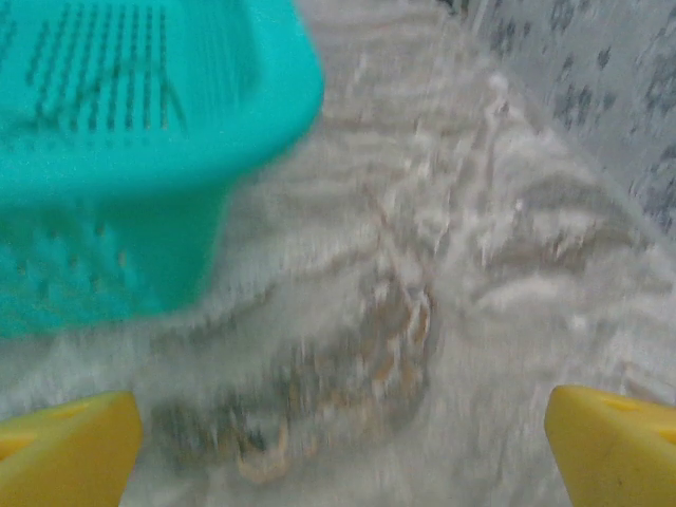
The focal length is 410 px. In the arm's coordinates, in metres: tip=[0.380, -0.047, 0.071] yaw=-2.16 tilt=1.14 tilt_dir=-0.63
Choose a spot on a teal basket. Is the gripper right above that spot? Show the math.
Teal basket: at (139, 105)
Where the gripper would land: (330, 466)
Gap right in the picture: about -0.109 m
Gap up in the picture: about 0.183 m
Picture right, in the arm's axes = (cos(yaw), sin(yaw)) = (cos(-2.16), sin(-2.16)) = (-0.556, -0.831)
Picture up, in the arm's axes = (-sin(yaw), cos(yaw)) = (0.831, -0.556)
Move = gap right * picture right + gap up * picture up = -0.109 * (-0.556, -0.831) + 0.183 * (0.831, -0.556) = (0.213, -0.011) m
New position = tip + move = (0.380, -0.047) + (0.213, -0.011) = (0.593, -0.058) m
Length of the move = sqrt(0.213^2 + (-0.011)^2) = 0.213 m
Lined up (within 0.02 m)? 0.213 >= 0.02, so no
